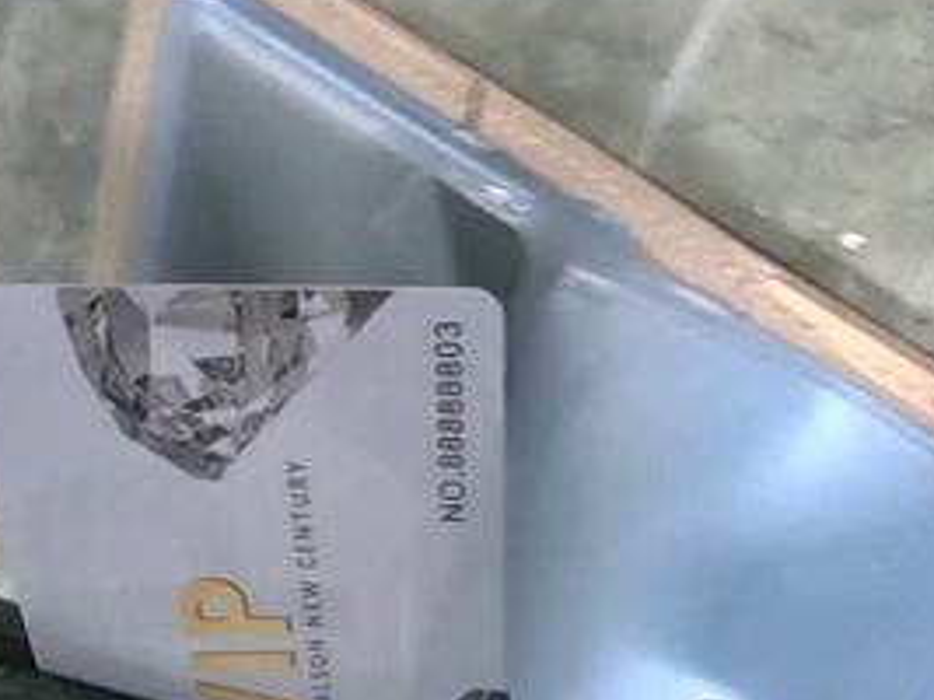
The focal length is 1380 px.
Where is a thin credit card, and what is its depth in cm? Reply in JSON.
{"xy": [243, 481], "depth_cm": 14.4}
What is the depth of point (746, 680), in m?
0.16
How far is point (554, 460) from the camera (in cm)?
16.9
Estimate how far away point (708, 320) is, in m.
0.15
